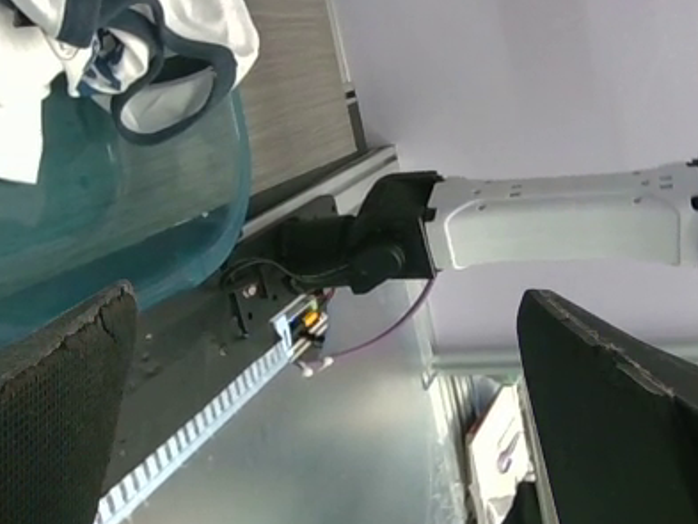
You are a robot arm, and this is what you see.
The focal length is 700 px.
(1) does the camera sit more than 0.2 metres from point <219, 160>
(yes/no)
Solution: yes
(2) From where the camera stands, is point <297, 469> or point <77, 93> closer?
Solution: point <77, 93>
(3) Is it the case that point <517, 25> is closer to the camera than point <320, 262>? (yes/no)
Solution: no
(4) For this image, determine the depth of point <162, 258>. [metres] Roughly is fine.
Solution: approximately 0.41 metres
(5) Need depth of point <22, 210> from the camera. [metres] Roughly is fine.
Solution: approximately 0.38 metres
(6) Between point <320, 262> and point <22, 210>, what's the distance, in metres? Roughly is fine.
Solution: approximately 0.26 metres
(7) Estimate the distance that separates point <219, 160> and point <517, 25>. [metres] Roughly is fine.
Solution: approximately 0.47 metres
